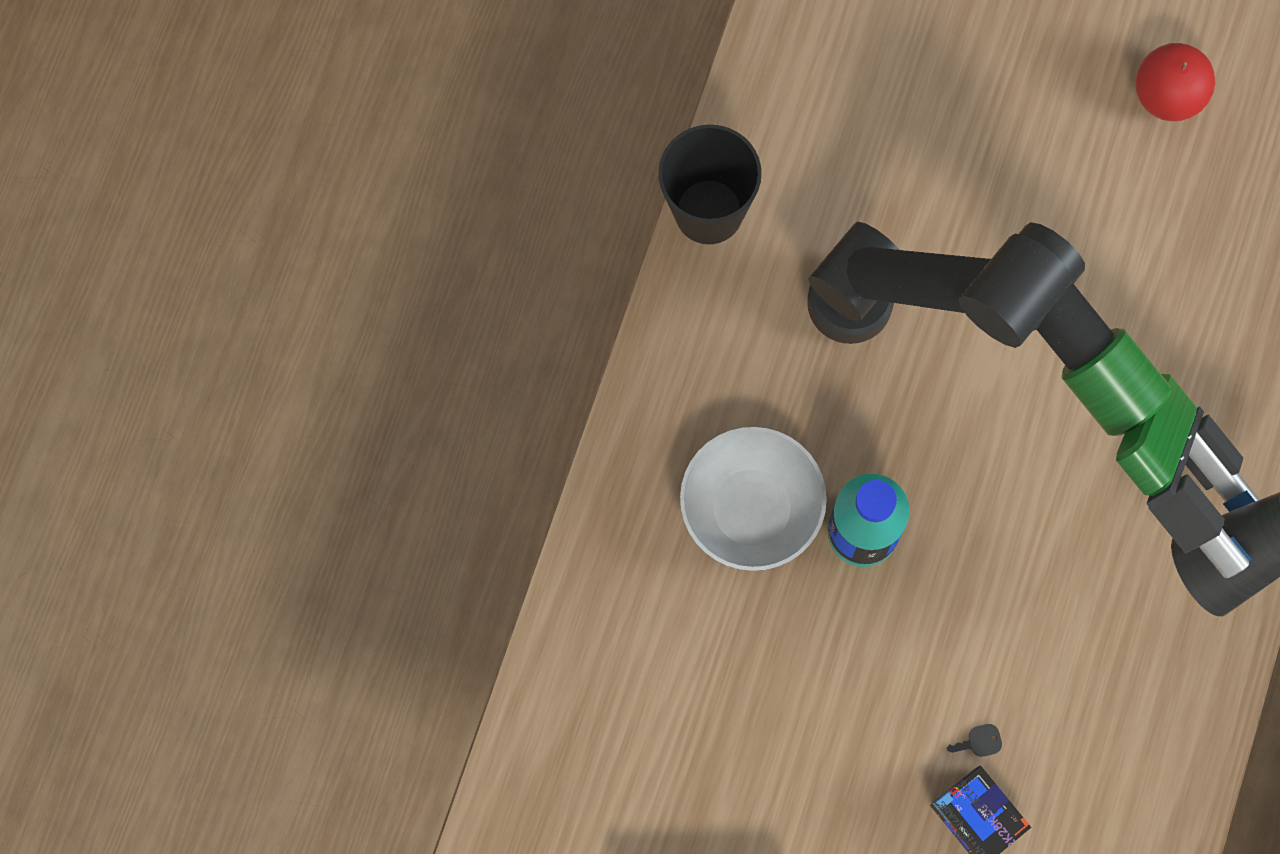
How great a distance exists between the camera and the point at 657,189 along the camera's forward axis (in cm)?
253.8

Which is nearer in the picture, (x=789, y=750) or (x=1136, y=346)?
(x=1136, y=346)

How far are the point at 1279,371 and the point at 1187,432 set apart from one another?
0.237m

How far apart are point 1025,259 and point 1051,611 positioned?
0.381 m

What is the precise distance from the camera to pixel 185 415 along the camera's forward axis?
2491mm

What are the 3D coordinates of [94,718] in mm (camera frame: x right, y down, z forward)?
(-595, 318, 2417)

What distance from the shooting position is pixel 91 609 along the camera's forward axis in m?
2.444

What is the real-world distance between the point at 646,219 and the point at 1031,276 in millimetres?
1066

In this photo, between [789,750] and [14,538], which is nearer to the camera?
[789,750]

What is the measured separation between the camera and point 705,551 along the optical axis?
1.750 m

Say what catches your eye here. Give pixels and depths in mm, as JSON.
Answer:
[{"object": "box", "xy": [980, 814], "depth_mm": 1698}, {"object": "cup", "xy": [709, 181], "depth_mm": 1861}]

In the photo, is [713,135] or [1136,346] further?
[713,135]

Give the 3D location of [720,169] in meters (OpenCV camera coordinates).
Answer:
(0.067, -0.214, 1.838)

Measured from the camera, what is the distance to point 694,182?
73.12 inches

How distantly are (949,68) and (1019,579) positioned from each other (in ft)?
1.446

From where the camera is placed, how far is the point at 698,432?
5.960 feet

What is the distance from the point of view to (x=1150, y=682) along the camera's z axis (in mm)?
1763

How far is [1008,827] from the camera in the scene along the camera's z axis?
1.695 meters
